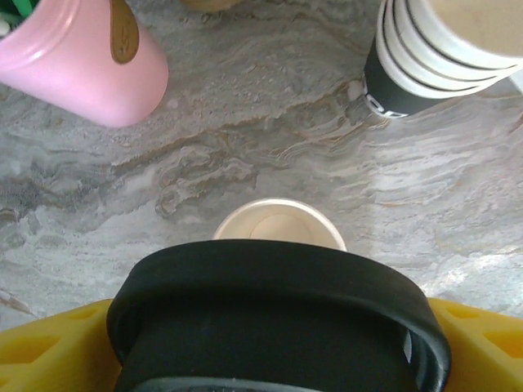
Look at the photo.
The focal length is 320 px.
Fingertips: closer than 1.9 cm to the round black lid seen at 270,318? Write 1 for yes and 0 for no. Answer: 0
